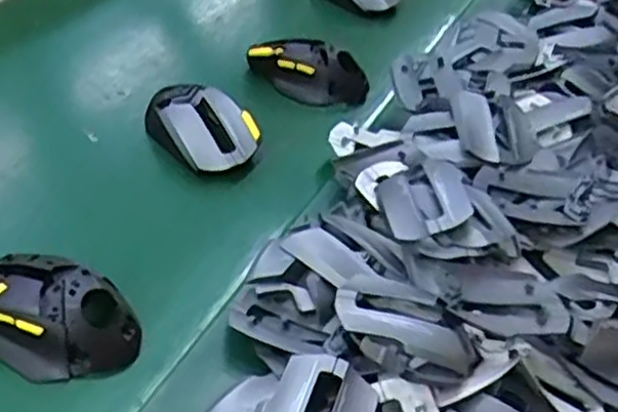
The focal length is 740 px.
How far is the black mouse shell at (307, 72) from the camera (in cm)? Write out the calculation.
Edge pixels: (251, 70), (364, 71)
Real span: about 10.5 cm
Span in the image = sqrt((364 - 251)^2 + (71 - 70)^2) = 113 px
Distance from the camera = focal length * real span / span in the image = 740 * 10.5 / 113 = 68.8 cm
